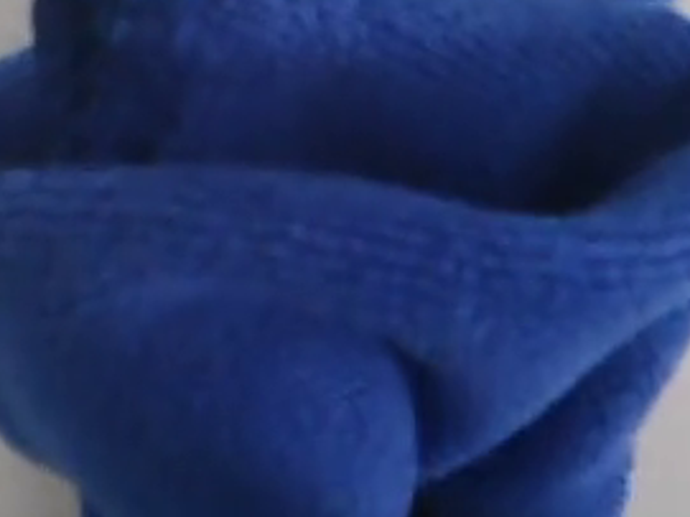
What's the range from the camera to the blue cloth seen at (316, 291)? About 7.9 centimeters
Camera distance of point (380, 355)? About 8.2 centimeters
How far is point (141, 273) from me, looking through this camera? About 7.7 centimeters
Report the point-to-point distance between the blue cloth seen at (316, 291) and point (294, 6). About 2.2 centimeters
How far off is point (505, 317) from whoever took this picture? About 8.2 centimeters
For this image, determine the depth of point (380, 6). About 9.2 centimeters
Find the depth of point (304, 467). About 8.0 centimeters
